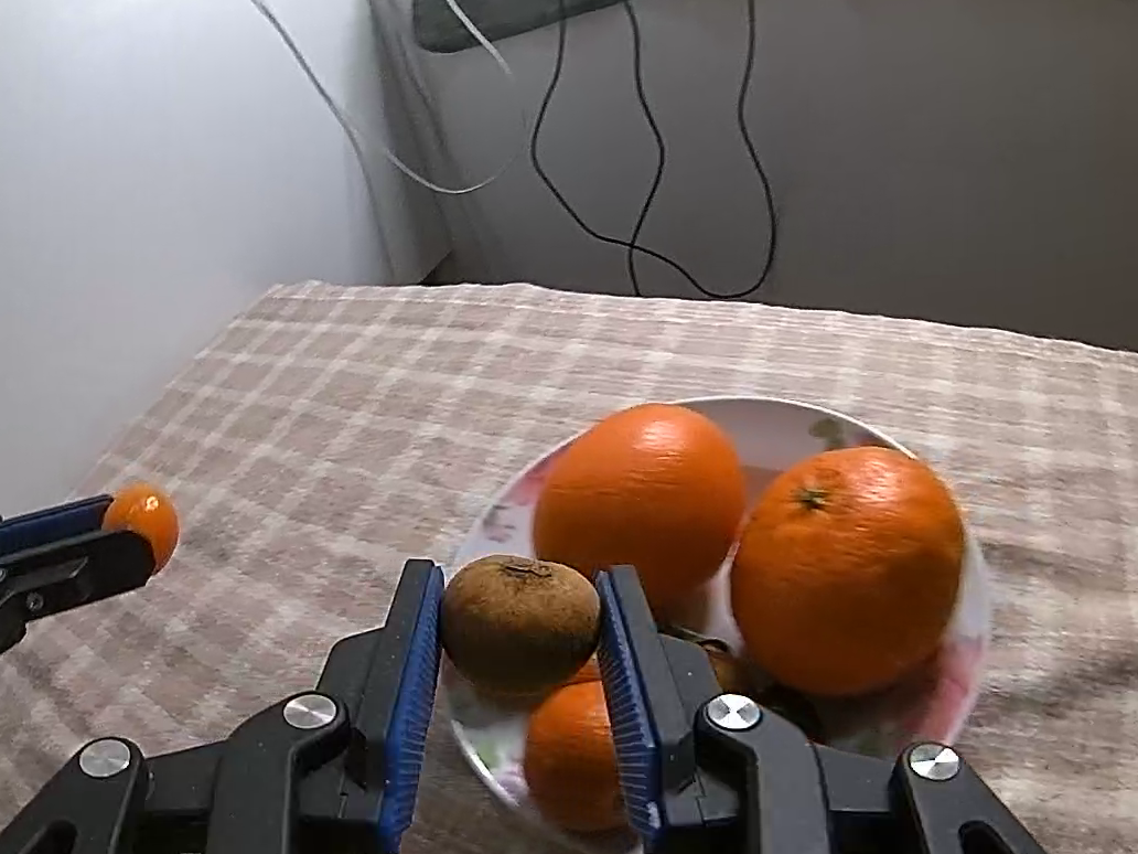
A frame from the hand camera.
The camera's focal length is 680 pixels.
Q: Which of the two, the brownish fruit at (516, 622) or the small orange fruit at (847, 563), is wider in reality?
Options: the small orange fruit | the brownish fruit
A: the small orange fruit
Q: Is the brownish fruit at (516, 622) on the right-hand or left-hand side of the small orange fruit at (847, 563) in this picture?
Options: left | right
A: left
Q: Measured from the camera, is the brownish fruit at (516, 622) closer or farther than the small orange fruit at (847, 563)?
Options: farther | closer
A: closer
